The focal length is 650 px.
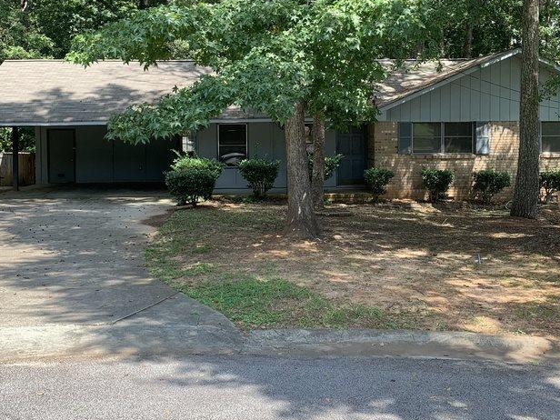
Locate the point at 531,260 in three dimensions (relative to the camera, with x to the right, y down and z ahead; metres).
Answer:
(3.89, 0.77, 10.09)

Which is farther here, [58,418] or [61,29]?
[61,29]

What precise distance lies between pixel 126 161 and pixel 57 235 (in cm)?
1105

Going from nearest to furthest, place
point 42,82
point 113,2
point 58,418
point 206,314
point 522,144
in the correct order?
1. point 58,418
2. point 206,314
3. point 522,144
4. point 42,82
5. point 113,2

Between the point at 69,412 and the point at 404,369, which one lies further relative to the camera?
the point at 404,369

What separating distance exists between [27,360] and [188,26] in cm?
621

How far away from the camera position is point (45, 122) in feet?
59.1

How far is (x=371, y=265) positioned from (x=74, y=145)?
1645 cm

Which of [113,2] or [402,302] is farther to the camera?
[113,2]

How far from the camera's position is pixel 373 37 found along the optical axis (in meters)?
10.3

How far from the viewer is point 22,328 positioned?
6.71m

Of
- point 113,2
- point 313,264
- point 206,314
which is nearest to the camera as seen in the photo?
point 206,314

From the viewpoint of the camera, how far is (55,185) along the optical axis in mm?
23153

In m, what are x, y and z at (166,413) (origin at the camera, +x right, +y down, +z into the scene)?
(-0.79, 1.41, 4.68)

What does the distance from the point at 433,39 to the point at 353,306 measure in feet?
20.1

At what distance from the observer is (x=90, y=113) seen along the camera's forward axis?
61.4 feet

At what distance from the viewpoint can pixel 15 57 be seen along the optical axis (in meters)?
27.2

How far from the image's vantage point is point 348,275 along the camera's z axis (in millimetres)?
8951

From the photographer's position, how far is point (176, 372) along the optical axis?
5573 millimetres

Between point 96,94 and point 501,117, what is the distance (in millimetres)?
12481

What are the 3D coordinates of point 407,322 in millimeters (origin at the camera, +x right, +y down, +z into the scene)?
(1343, 1171, 6920)

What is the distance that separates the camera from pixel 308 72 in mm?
9926

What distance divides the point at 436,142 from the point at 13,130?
13519 mm
